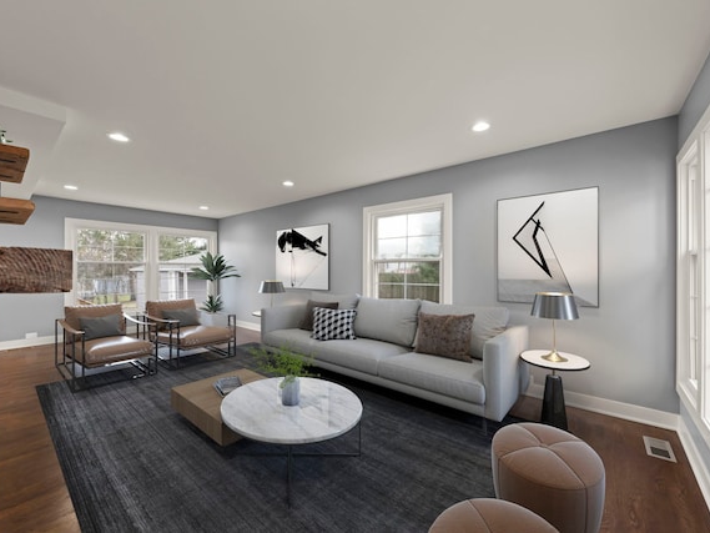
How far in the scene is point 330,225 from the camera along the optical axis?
517 centimetres

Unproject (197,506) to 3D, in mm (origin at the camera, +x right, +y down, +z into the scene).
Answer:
(-830, 1271, 1759)

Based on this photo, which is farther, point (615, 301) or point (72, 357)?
point (72, 357)

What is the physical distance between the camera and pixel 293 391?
2188mm

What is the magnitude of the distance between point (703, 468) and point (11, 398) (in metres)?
5.45

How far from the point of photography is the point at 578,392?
9.52ft

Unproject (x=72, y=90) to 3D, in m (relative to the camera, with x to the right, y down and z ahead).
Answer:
(-1.93, -1.21, 2.31)

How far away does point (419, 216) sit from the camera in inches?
165

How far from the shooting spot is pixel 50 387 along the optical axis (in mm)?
3467

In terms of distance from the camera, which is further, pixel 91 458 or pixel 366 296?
pixel 366 296

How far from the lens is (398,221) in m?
4.41

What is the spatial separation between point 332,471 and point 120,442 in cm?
158

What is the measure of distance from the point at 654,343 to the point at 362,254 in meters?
3.25

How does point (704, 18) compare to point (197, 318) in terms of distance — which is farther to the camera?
point (197, 318)

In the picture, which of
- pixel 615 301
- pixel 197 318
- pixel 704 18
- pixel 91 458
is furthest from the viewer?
pixel 197 318

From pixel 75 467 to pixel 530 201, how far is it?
413 cm

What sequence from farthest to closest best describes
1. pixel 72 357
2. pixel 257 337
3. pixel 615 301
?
pixel 257 337 → pixel 72 357 → pixel 615 301

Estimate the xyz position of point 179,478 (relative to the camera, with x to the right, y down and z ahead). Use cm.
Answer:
(-104, 126, 198)

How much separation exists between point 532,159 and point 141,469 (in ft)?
13.3

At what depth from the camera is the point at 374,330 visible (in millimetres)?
3733

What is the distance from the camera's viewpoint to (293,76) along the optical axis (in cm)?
213

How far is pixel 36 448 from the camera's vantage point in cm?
235

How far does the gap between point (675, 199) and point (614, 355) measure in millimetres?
1351
